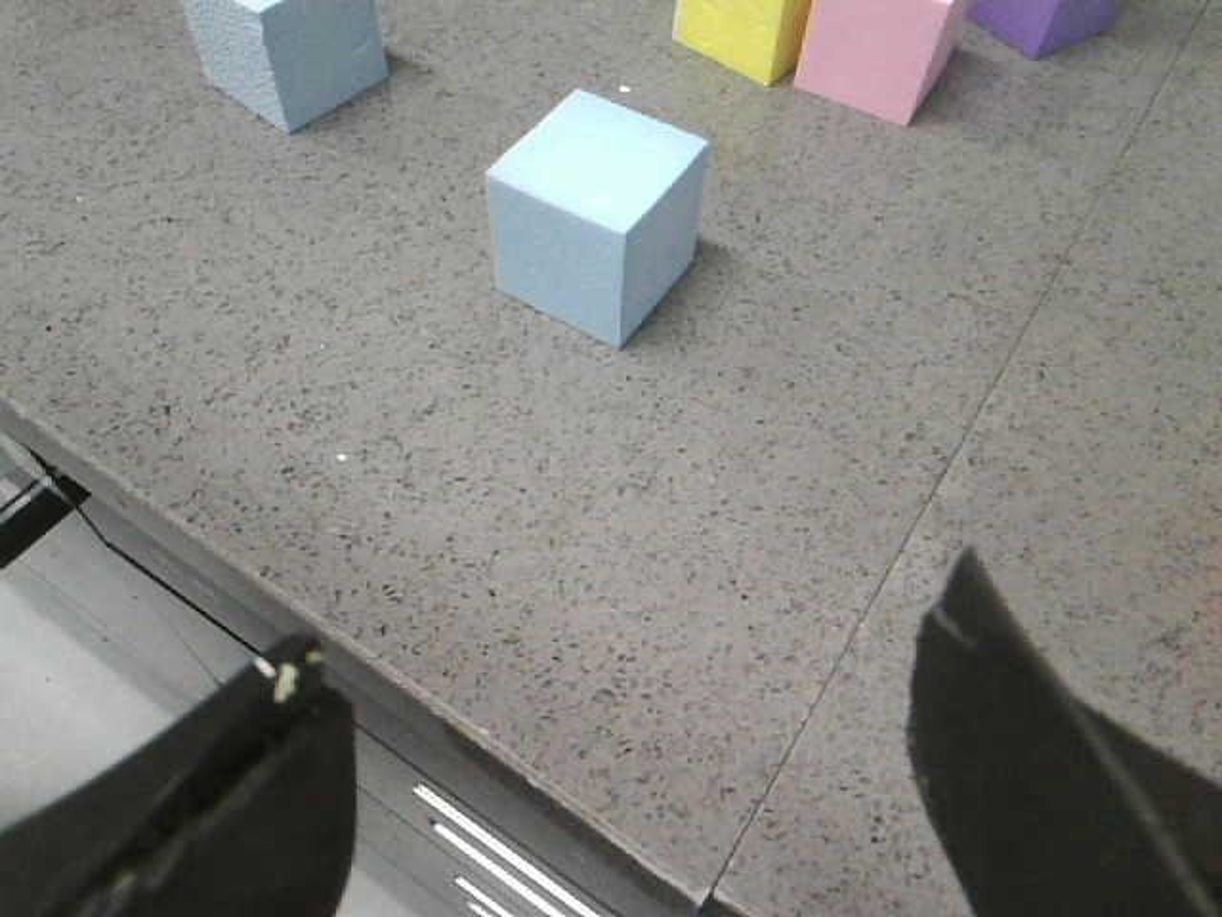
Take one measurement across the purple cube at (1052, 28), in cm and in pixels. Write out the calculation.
Physical size ≈ 6.9 cm
Edge pixels: (984, 28), (1108, 28)
Apparent size = 1108 − 984 = 124 px
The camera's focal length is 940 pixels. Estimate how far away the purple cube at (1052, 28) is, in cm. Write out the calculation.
Distance from the camera = focal length × physical size ÷ apparent size = 940 × 6.9 ÷ 124 = 52.3 cm
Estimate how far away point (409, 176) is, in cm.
41.8
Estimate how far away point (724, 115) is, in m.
0.452
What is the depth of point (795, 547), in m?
0.316
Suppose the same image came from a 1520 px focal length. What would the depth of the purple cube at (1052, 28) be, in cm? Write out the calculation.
Distance from the camera = focal length × physical size ÷ apparent size = 1520 × 6.9 ÷ 124 = 84.6 cm
